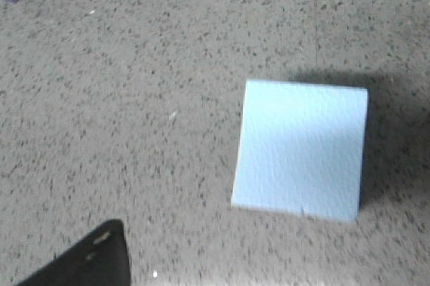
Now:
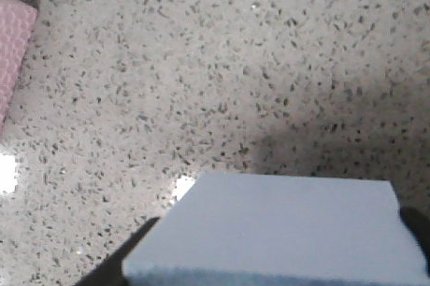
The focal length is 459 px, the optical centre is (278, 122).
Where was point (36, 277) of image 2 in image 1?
out of view
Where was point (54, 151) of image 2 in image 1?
out of view
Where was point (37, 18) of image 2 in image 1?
out of view
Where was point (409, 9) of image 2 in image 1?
[55, 79]
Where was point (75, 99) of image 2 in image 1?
out of view
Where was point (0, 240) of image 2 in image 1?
out of view
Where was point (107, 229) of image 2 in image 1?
out of view
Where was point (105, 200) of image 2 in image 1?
out of view
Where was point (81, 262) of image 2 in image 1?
out of view
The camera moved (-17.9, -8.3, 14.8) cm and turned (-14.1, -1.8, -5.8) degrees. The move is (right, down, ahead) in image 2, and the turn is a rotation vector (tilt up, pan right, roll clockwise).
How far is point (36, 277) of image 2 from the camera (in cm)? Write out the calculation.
Same point in image 1: out of view, so can't triangulate
Depth by eye ≈ 19.4 cm
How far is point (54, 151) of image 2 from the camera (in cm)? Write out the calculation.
Same point in image 1: out of view, so can't triangulate
Depth by eye ≈ 18.8 cm
